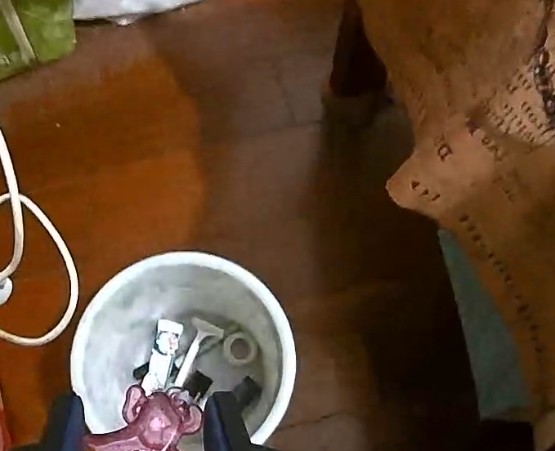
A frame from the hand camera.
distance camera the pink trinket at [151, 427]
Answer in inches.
4.3 inches.
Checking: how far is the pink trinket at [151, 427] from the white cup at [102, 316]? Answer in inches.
12.7 inches.
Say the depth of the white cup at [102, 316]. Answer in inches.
16.0 inches.
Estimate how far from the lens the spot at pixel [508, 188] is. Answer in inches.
10.4 inches.
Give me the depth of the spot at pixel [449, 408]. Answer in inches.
22.3 inches.
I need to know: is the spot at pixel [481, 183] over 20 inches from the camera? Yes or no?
No.
